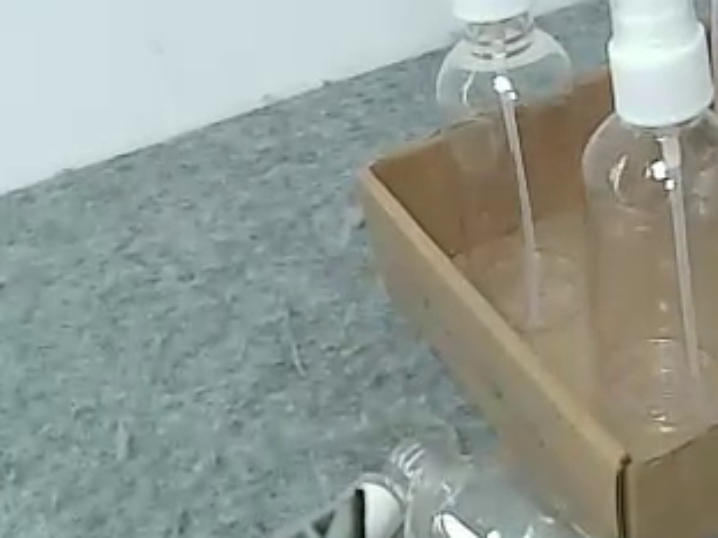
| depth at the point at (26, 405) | 364 millimeters. |
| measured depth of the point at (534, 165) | 312 millimeters. |
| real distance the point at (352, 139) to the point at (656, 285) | 215 millimeters. |
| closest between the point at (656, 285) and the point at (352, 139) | The point at (656, 285). |
